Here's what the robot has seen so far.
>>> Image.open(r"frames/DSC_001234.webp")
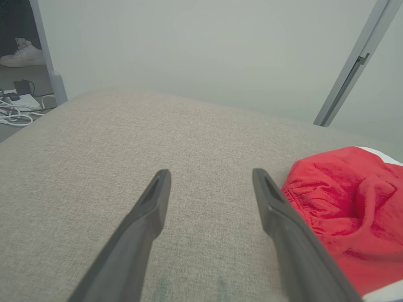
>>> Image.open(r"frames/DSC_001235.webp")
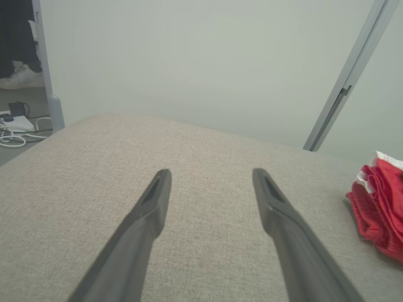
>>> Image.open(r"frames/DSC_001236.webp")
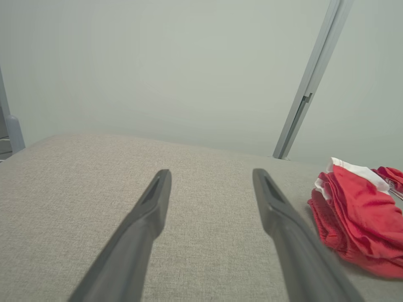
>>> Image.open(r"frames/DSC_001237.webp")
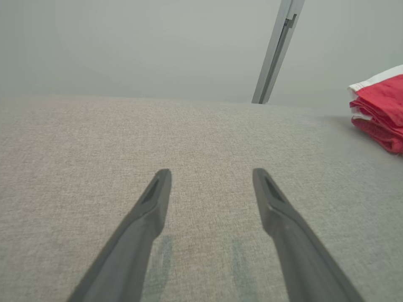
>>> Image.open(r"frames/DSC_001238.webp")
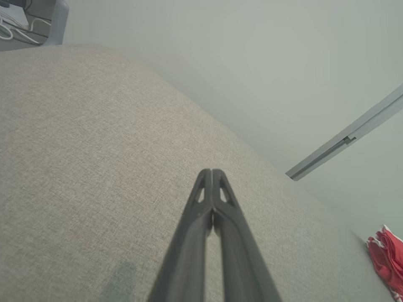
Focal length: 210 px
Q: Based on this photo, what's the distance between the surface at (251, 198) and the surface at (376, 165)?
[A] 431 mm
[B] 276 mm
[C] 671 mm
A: C
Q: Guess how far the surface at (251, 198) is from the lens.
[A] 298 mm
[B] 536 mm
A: A
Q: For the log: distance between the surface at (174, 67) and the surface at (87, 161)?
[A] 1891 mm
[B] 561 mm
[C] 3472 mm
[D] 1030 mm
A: B
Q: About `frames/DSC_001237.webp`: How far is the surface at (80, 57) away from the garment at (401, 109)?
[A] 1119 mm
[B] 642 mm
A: B
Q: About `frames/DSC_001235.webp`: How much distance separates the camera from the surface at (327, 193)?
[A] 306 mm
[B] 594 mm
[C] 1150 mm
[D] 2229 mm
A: A
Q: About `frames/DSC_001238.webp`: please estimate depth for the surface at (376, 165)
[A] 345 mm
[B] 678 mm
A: B
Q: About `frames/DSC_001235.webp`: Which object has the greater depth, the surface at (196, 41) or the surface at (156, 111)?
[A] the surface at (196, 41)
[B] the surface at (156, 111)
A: B
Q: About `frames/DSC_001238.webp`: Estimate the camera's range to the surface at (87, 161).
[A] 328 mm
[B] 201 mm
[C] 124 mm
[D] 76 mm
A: B
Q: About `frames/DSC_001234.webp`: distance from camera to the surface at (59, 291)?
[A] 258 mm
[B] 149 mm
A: B
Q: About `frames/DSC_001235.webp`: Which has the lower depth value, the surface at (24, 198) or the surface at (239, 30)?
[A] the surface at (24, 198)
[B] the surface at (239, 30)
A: A
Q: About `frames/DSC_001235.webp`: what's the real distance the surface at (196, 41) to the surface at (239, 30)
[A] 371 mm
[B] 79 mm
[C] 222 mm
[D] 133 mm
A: D
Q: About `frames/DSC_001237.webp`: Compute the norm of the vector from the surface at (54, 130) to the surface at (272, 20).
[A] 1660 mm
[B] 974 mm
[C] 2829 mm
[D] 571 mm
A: D
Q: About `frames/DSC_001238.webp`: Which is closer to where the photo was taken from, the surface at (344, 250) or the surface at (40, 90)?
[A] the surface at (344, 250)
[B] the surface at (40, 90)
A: B
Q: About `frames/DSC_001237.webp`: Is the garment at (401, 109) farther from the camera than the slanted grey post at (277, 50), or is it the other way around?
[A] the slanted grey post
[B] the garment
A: A
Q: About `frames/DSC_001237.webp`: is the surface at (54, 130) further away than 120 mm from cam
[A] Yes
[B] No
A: A
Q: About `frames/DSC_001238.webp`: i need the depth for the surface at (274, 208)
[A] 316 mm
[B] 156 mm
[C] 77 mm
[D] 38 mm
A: A
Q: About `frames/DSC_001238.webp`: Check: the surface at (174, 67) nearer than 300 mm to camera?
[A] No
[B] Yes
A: A
